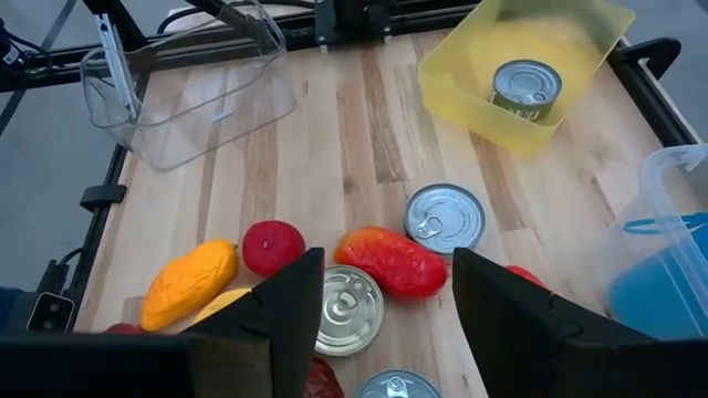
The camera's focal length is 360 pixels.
Question: If the wrist camera were remounted upside down, on which side of the gripper would the wrinkled orange-red mango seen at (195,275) show up in its photos, left or right?
Answer: right

Question: Turning the camera which way, right or left, would fail to move the wrinkled orange-red mango toward the centre of the frame?
Answer: right

